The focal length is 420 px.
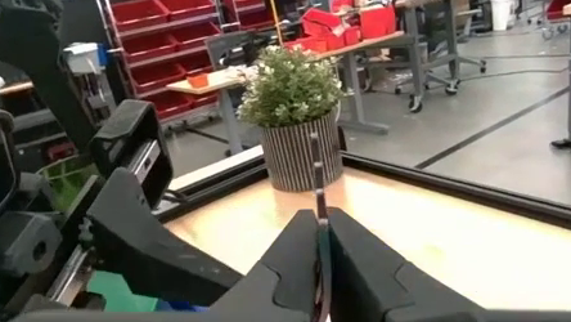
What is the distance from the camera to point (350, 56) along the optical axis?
11.173 ft

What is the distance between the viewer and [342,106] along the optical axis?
12.330 feet

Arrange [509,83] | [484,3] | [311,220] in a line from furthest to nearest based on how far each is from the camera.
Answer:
[484,3], [509,83], [311,220]

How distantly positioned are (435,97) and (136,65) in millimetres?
2863

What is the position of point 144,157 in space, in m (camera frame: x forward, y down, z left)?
(0.208, -0.002, 0.071)

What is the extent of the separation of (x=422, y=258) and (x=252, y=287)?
1.417 feet

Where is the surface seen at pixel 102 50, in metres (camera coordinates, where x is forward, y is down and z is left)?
(3.868, -1.044, 1.742)

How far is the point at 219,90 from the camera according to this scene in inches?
104.56

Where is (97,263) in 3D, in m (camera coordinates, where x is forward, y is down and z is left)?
(0.177, 0.044, 0.081)

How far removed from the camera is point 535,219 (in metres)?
0.478

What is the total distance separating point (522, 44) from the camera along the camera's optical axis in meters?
4.840

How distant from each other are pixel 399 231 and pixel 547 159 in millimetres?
2374

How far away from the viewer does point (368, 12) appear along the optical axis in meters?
3.056

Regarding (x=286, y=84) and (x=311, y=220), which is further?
(x=286, y=84)

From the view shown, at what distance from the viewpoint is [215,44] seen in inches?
119.23

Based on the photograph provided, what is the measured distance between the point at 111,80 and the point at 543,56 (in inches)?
174.14

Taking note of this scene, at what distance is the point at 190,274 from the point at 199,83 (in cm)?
261.8

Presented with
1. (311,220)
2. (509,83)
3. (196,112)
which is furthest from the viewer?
(196,112)

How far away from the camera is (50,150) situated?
3580 mm

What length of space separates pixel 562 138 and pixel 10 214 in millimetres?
3114

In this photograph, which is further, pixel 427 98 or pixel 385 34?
pixel 427 98

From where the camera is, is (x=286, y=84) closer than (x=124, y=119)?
No

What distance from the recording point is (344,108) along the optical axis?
3744 mm
